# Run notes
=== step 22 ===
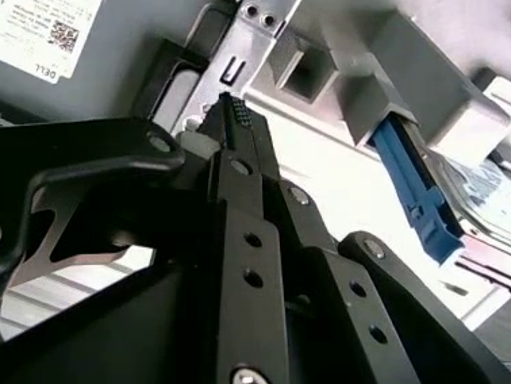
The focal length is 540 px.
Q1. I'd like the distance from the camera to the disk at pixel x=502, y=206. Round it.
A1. It's about 12 inches away.

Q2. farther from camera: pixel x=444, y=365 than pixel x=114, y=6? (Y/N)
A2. N.

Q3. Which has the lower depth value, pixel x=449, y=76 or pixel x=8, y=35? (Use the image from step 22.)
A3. Closer: pixel x=8, y=35

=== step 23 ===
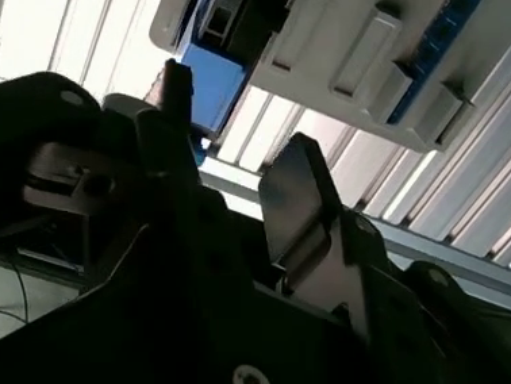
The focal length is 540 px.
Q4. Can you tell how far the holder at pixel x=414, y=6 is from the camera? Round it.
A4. Approximately 12 inches.

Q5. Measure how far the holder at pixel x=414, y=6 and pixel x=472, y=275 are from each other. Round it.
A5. The distance is about 9 inches.

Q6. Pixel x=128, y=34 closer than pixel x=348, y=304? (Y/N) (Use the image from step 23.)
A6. N.

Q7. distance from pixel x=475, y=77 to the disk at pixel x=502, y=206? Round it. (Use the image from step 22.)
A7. It's about 4 inches.

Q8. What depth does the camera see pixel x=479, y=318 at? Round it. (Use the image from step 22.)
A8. Around 21 inches.

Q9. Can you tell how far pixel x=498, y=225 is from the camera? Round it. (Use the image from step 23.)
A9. 17 inches, roughly.

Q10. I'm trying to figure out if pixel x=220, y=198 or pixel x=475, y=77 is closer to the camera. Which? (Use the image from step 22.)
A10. Going with pixel x=220, y=198.

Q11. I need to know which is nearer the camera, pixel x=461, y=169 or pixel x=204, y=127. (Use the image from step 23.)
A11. It's pixel x=204, y=127.

